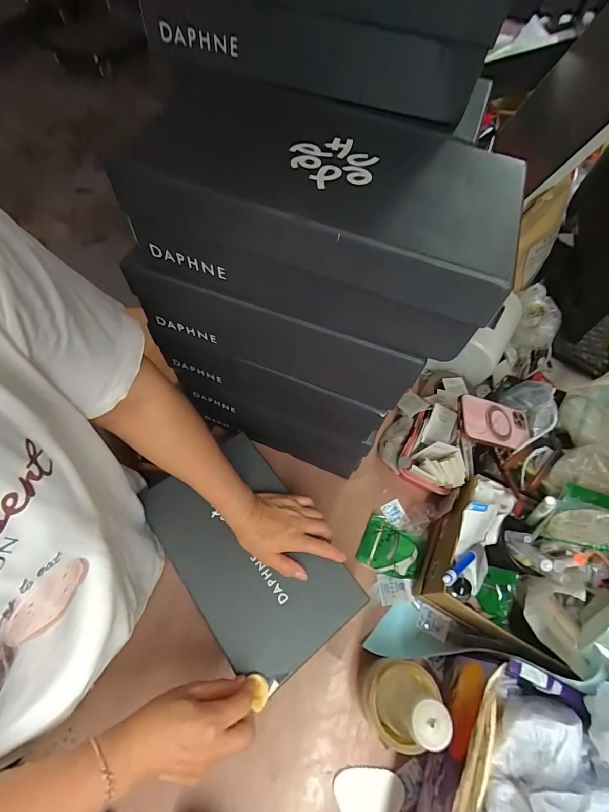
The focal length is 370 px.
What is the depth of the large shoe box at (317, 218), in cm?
32.3
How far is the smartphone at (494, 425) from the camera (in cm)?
58.2
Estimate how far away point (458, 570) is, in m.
0.48
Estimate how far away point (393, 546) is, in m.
0.58
